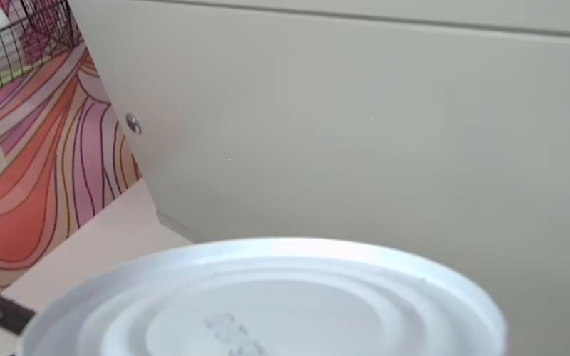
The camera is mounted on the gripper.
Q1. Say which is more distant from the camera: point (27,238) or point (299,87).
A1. Point (27,238).

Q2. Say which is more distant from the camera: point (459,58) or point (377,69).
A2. Point (377,69).

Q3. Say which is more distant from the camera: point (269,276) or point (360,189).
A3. Point (360,189).

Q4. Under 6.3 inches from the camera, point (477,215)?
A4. No.

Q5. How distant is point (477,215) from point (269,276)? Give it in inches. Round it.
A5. 9 inches.

